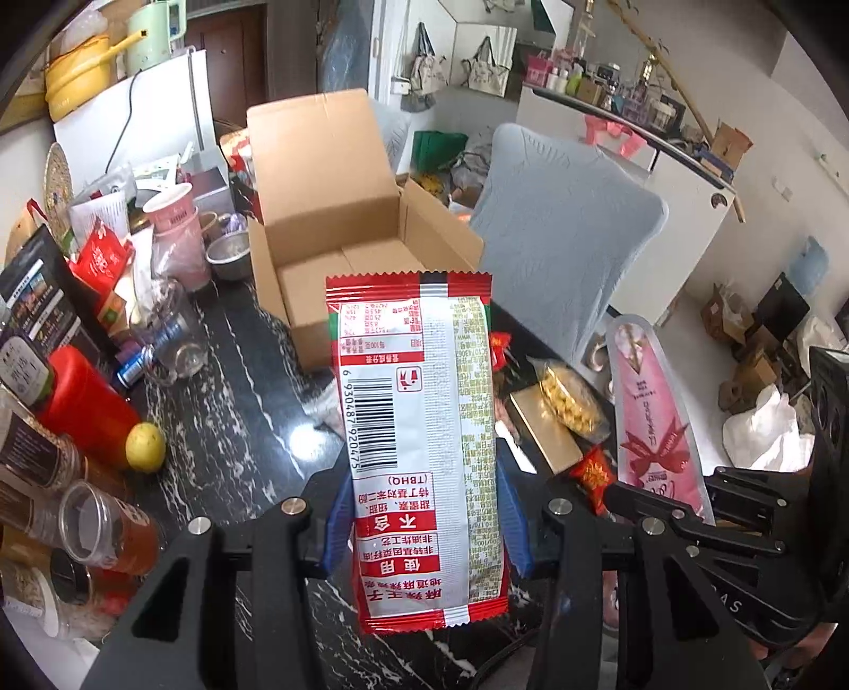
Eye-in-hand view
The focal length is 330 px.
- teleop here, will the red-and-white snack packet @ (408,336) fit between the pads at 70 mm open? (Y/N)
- Y
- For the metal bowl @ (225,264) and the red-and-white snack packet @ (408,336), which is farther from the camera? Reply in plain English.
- The metal bowl is more distant.
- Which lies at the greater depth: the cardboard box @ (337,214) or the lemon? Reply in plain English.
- My answer is the cardboard box.
